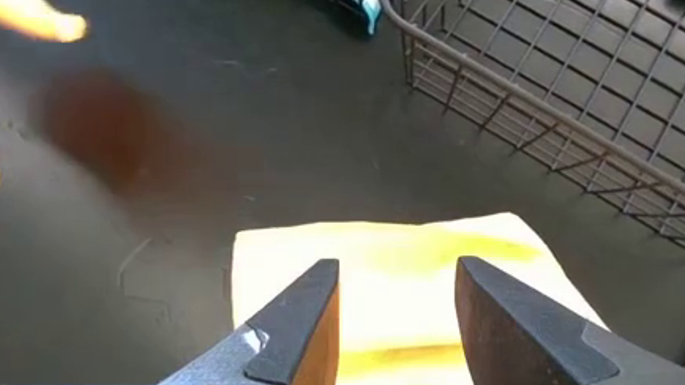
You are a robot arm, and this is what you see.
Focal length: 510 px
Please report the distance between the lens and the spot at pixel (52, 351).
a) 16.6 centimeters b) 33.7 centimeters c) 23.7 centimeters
b) 33.7 centimeters
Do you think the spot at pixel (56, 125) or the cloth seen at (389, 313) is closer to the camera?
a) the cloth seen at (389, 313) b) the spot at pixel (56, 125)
a) the cloth seen at (389, 313)
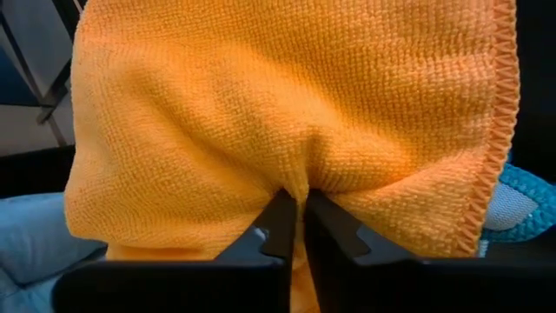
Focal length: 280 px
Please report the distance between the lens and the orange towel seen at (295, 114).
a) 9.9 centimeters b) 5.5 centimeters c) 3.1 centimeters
a) 9.9 centimeters
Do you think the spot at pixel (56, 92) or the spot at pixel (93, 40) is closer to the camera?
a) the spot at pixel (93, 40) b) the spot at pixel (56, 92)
a) the spot at pixel (93, 40)
